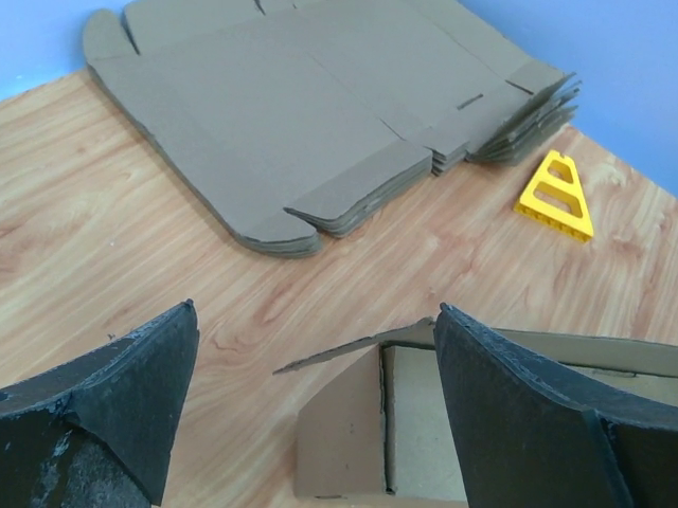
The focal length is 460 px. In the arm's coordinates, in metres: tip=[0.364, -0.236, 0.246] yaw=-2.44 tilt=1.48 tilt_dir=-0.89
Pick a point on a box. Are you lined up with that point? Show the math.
Box: at (376, 452)
Where the gripper would land if lowered vertically: (257, 453)
Offset right in the picture: about 0.037 m
Offset up in the picture: about -0.031 m
Picture right, in the arm's axes = (cos(yaw), sin(yaw)) = (cos(-2.44), sin(-2.44)) = (-0.764, -0.645)
Picture up, in the arm's axes = (-sin(yaw), cos(yaw)) = (0.645, -0.764)
Move = offset right * picture right + offset up * picture up = 0.037 * (-0.764, -0.645) + (-0.031) * (0.645, -0.764) = (-0.048, 0.000) m
Target = tip + move = (0.364, -0.236) + (-0.048, 0.000) = (0.316, -0.236) m
Length of the move = sqrt((-0.048)^2 + 0.000^2) = 0.048 m
Lined up (within 0.02 m)? 0.048 >= 0.02, so no
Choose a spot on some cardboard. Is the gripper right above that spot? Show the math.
Cardboard: at (285, 100)
Where the gripper would land if lowered vertically: (257, 453)
Offset right in the picture: about 0.001 m
Offset up in the picture: about 0.375 m
Picture right, in the arm's axes = (cos(yaw), sin(yaw)) = (cos(-2.44), sin(-2.44)) = (-0.764, -0.645)
Picture up, in the arm's axes = (-sin(yaw), cos(yaw)) = (0.645, -0.764)
Move = offset right * picture right + offset up * picture up = 0.001 * (-0.764, -0.645) + 0.375 * (0.645, -0.764) = (0.241, -0.287) m
Target = tip + move = (0.364, -0.236) + (0.241, -0.287) = (0.605, -0.523) m
Length of the move = sqrt(0.241^2 + (-0.287)^2) = 0.375 m
Lined up (within 0.02 m)? 0.375 >= 0.02, so no
